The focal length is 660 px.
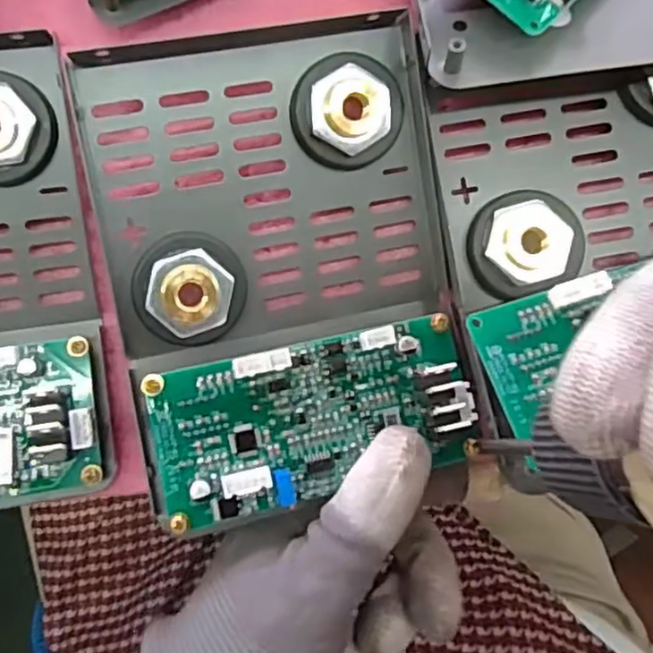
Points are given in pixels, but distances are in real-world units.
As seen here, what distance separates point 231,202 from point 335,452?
0.092 meters

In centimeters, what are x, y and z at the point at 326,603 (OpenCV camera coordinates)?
(-0.1, 8.1, 20.4)

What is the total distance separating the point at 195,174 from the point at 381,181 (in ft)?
0.218

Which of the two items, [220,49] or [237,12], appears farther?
[237,12]

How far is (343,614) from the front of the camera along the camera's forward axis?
0.206 meters

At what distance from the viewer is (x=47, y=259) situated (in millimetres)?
233

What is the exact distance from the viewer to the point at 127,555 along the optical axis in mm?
407

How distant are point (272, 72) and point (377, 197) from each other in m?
0.057

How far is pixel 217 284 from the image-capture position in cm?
21.5

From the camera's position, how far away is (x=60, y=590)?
395mm

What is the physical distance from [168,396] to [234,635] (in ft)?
0.246

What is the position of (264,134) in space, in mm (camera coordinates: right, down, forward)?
(-22, -67, 221)

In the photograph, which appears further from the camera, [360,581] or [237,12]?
[237,12]

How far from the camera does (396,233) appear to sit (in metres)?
0.241

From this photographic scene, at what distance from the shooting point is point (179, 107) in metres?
0.212

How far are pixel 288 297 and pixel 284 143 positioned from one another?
55 millimetres

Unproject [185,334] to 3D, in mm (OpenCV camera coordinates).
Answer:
(-48, 2, 218)

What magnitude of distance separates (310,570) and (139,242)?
4.64 inches

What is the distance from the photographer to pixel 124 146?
21.0 cm

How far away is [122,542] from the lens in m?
0.405
